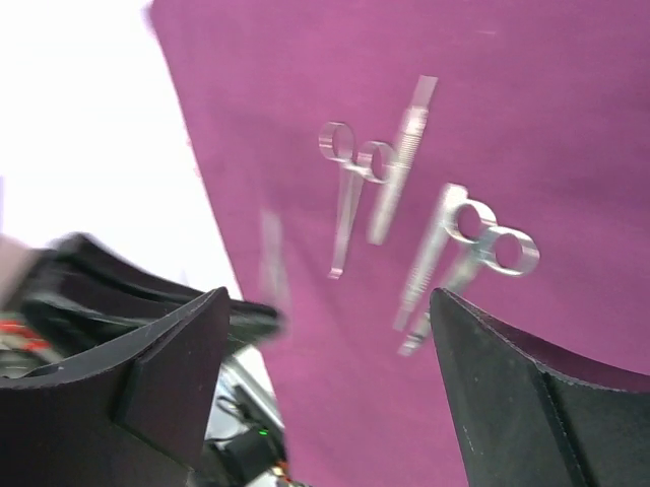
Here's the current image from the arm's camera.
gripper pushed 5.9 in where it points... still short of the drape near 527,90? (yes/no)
No

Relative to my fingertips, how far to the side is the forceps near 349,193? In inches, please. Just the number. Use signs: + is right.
+0.5

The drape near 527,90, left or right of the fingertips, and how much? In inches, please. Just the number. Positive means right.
+3.6

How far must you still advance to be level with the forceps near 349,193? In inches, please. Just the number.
5.6

